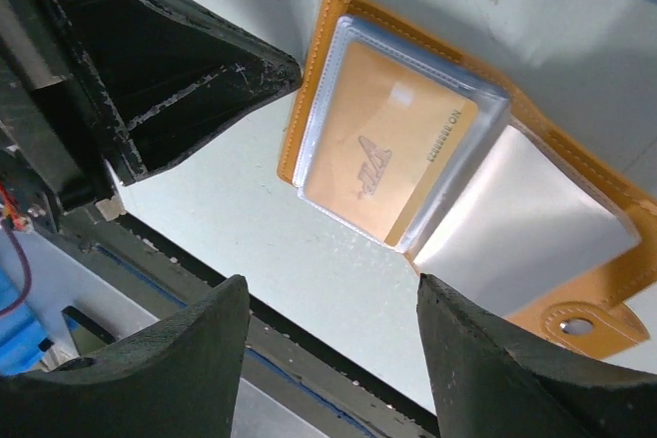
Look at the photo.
the card holder at pixel (587,300) lateral side = right
jaw tip to the gold credit card distance = 7.0 cm
the wallet sideways distance from gripper = 5.3 cm to the right
the wallet distance to camera = 17.4 cm
